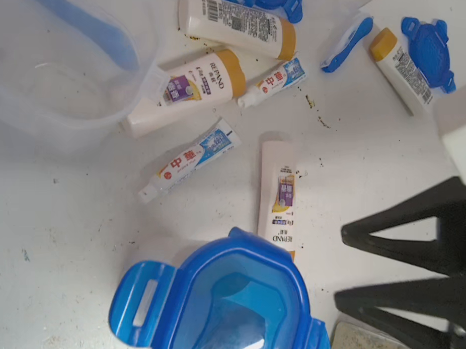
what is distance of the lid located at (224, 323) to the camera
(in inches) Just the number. 6.5
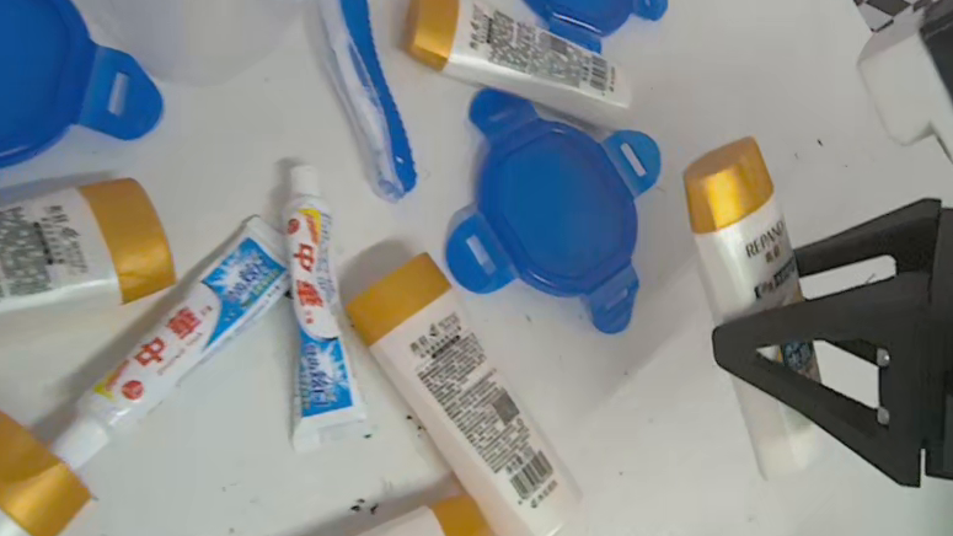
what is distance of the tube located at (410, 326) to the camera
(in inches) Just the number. 13.2
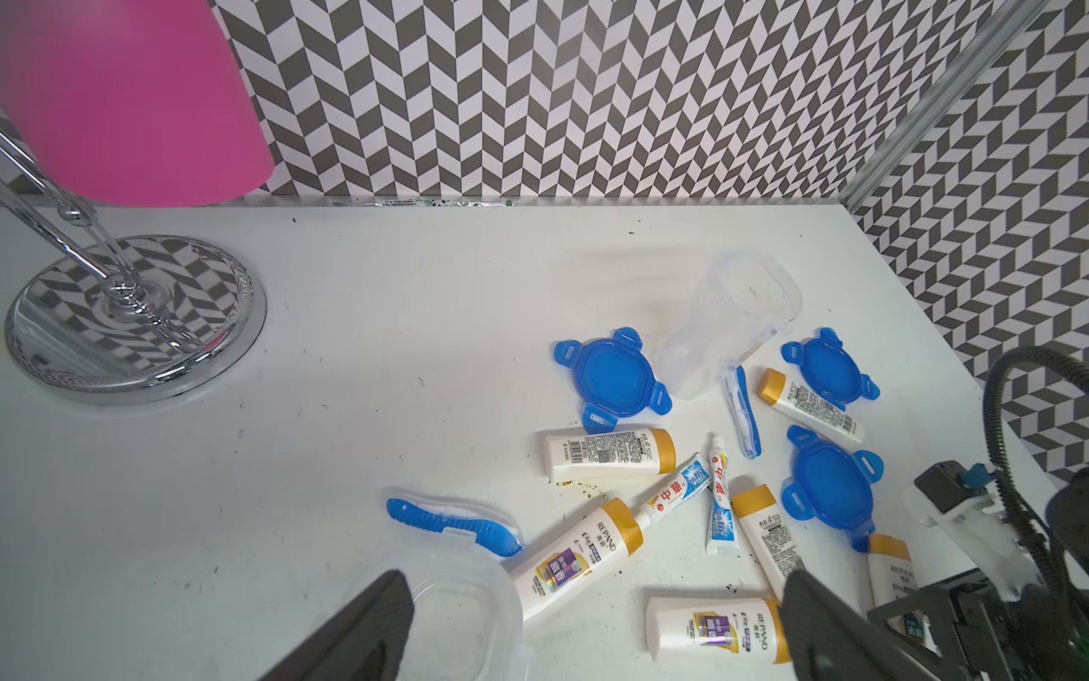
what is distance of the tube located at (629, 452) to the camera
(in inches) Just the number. 13.5
